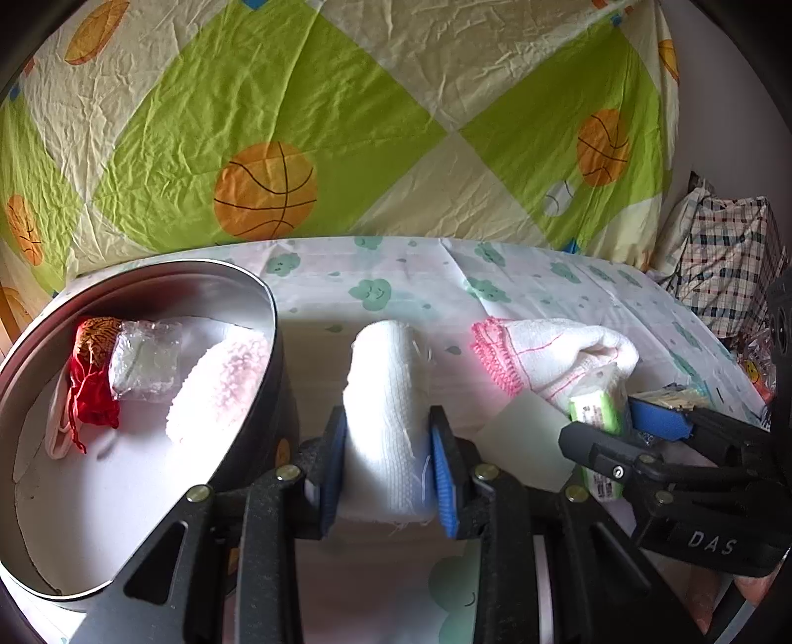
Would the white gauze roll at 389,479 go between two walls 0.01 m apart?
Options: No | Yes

No

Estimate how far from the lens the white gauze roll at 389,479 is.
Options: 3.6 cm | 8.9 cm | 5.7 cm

8.9 cm

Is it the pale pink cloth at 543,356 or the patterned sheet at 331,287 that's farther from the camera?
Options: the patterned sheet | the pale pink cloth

the patterned sheet

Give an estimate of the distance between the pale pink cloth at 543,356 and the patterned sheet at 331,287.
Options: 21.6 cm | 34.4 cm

21.6 cm

